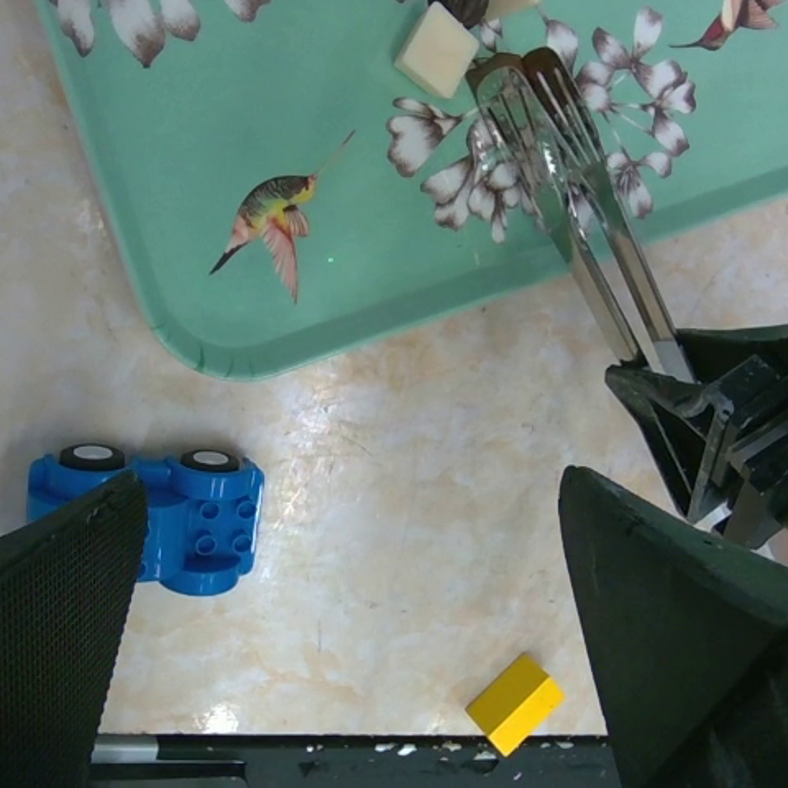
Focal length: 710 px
Prompt: For someone standing in front of the camera and facing it, is the yellow block seen at 522,696 to their right or left? Return JSON.
Response: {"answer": "left"}

Prompt: If someone said the camera shows the yellow block seen at 522,696 on the gripper's right, would you disagree or agree? Return JSON.
Response: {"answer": "agree"}

Prompt: Scanning this image right to left, as in Arabic, would you reach the green tray seen at 232,115 before or after the centre? Return JSON.
Response: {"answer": "after"}

